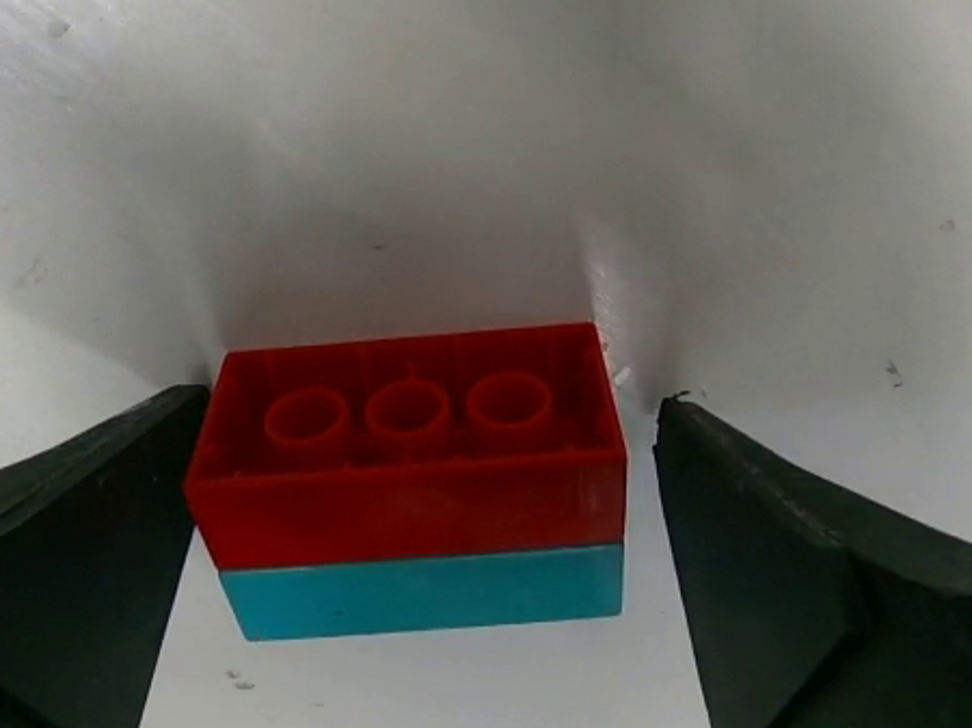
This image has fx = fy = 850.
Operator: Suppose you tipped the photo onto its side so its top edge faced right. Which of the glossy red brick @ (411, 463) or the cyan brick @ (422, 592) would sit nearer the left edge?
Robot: The cyan brick
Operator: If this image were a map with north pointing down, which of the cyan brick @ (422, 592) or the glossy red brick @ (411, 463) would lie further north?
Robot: The cyan brick
